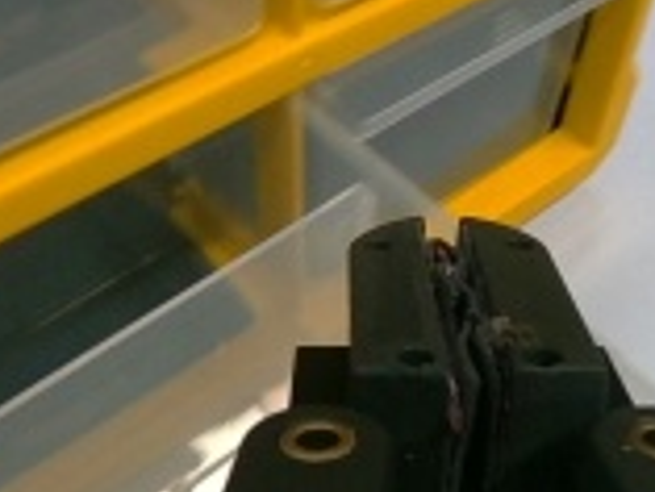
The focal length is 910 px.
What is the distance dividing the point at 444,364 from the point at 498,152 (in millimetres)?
221

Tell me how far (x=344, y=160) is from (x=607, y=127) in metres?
0.142

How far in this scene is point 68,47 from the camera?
0.530 ft

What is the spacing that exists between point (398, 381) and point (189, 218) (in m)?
0.207

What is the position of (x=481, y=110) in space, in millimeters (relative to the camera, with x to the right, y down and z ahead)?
(46, -40, 267)

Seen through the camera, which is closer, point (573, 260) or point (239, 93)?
point (239, 93)

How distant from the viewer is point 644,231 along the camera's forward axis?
1.040 feet

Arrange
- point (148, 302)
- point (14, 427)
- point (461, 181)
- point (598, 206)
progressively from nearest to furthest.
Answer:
point (14, 427) < point (148, 302) < point (461, 181) < point (598, 206)

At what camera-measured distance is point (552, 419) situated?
3.14 inches

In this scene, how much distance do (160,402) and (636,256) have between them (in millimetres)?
186

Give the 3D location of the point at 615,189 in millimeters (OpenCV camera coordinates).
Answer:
(106, -21, 330)

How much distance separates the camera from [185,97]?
181 mm

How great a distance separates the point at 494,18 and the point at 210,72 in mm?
81

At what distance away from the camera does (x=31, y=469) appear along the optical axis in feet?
0.567

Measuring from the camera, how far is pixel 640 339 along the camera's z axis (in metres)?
0.288

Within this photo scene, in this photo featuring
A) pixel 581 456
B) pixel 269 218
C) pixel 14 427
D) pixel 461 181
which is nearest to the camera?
pixel 581 456

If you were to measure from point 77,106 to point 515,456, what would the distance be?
11.8 cm

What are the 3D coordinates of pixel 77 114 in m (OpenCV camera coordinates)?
(-0.047, -0.024, 0.171)

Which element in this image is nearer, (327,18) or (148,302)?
(327,18)

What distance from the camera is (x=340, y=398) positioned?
0.090 metres

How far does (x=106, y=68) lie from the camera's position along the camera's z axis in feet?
0.556

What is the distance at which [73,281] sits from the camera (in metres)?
0.266
